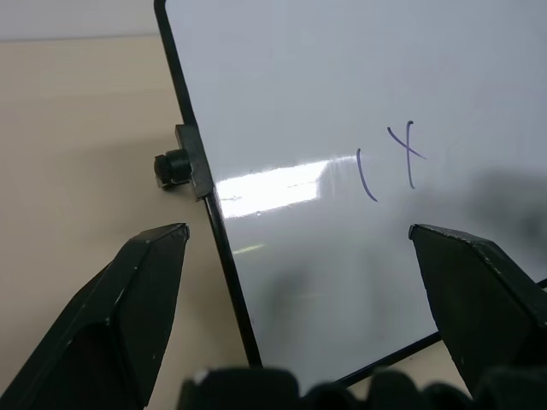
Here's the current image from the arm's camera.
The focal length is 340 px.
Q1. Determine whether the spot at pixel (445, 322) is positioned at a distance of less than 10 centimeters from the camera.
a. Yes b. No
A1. a

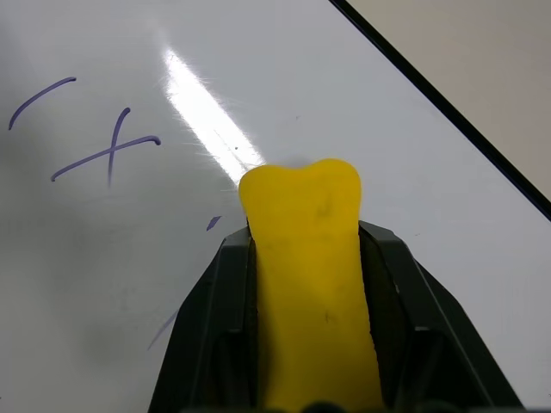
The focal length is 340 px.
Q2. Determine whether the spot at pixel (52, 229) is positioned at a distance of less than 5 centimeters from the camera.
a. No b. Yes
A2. a

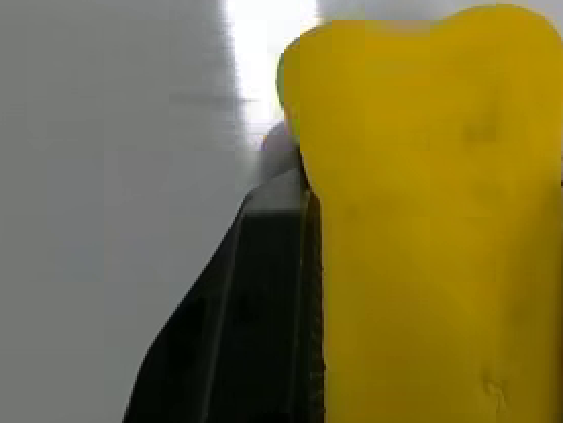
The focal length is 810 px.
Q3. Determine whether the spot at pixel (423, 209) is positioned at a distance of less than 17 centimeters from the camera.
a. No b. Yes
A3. b

